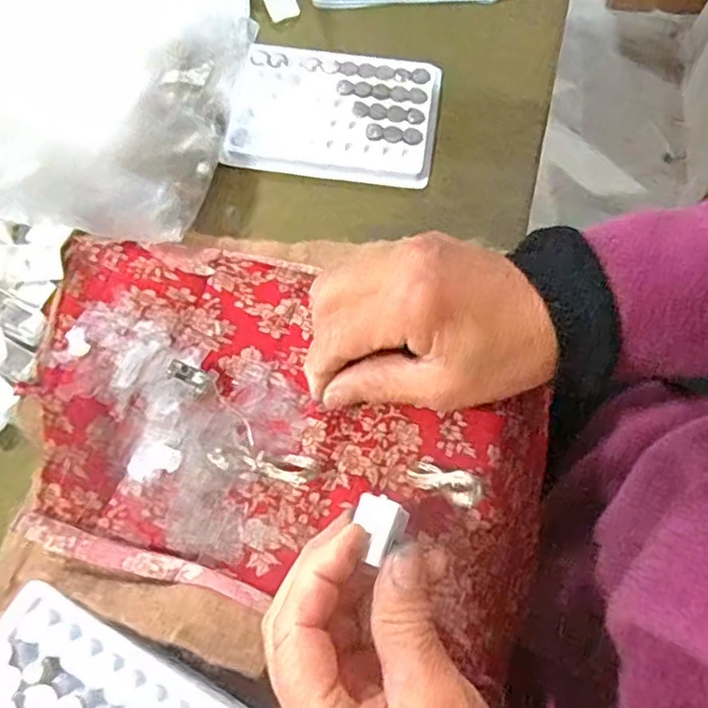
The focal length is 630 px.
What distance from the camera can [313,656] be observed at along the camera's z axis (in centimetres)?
23.3

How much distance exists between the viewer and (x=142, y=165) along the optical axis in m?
0.35

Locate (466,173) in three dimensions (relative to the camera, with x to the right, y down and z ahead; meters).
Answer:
(0.070, -0.112, 0.385)

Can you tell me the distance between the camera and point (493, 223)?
0.37 metres

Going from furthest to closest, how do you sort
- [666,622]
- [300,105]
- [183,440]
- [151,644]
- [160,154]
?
[300,105]
[160,154]
[183,440]
[151,644]
[666,622]

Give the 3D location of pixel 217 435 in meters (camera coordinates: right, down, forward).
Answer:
(-0.070, 0.042, 0.324)

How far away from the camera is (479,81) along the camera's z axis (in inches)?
16.20

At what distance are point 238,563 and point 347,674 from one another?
7.4cm

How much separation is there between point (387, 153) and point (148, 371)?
0.19m

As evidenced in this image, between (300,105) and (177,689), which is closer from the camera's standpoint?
(177,689)

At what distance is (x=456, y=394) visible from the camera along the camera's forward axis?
0.929 ft

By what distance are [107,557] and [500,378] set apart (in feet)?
0.66

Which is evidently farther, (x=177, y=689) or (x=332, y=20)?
(x=332, y=20)

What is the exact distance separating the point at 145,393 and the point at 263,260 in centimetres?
9.6

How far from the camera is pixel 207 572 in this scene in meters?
0.29

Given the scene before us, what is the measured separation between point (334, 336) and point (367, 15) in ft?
0.89

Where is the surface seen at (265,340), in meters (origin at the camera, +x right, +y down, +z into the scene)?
(-0.048, -0.007, 0.342)

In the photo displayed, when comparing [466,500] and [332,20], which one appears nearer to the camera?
[466,500]

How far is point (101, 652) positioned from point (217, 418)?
11.5 cm

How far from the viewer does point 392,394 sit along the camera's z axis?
0.976 ft

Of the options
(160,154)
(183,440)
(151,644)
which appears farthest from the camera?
(160,154)

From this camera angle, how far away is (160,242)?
1.162ft

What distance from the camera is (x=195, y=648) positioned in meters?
0.28
